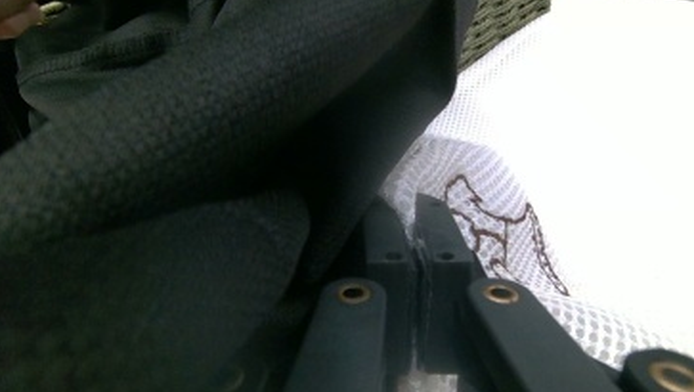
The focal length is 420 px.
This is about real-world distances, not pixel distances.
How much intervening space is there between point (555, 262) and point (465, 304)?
153 millimetres

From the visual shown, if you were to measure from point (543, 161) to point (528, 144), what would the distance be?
19mm

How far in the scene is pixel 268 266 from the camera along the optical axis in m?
0.065

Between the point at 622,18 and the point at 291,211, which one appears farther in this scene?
the point at 622,18

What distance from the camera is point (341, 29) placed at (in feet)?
0.204

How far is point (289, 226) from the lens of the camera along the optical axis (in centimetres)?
7.0

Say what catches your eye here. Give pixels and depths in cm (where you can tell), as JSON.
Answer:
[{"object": "black cloth", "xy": [150, 165], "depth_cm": 5.0}, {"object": "white mesh bag", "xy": [505, 222]}]

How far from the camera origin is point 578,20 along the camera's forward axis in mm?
332

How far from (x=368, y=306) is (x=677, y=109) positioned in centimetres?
27.5

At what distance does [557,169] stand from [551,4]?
0.202 metres

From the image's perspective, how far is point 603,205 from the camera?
21.5 cm

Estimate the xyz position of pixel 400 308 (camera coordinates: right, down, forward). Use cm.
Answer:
(1.0, 2.2, 7.9)

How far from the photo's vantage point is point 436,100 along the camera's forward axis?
0.322ft

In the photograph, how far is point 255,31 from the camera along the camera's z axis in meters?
0.058

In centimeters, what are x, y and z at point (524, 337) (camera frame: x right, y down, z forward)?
(2.6, 2.1, 5.9)

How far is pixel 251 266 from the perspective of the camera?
0.062 m

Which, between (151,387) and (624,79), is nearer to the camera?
(151,387)

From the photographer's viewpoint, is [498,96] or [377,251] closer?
[377,251]
